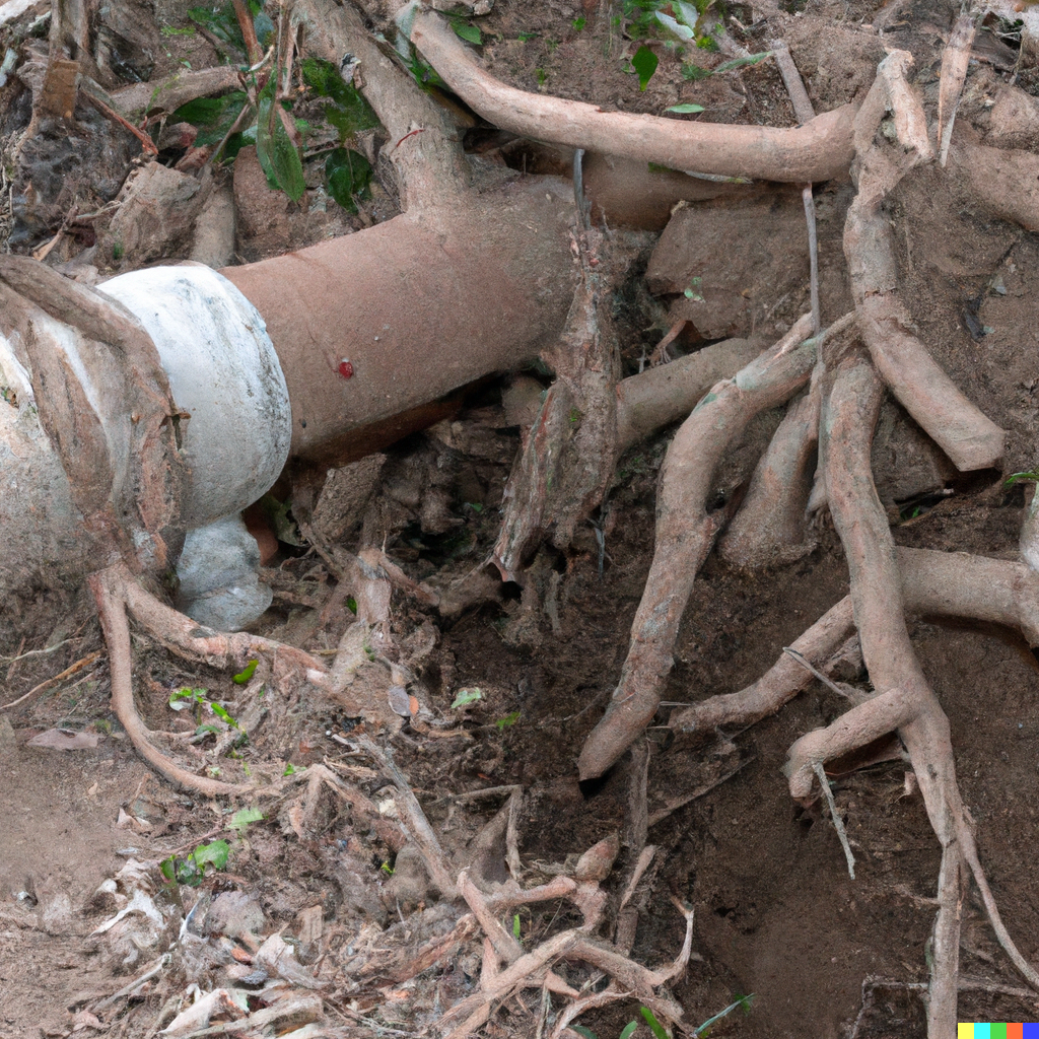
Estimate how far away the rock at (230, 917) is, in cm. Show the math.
Edge pixels: (205, 919), (265, 919)
True span ~ 11.5 cm
Span in the image = 265 - 205 = 60 px
Focal length ~ 910 px
Depth = focal length * true span / span in the image = 910 * 11.5 / 60 = 174.4 cm
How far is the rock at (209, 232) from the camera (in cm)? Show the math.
Edge pixels: (225, 186), (210, 267)
True span ~ 29.8 cm
Span in the image = sqrt((225 - 210)**2 + (267 - 186)**2) = 82 px
Depth = focal length * true span / span in the image = 910 * 29.8 / 82 = 330.7 cm
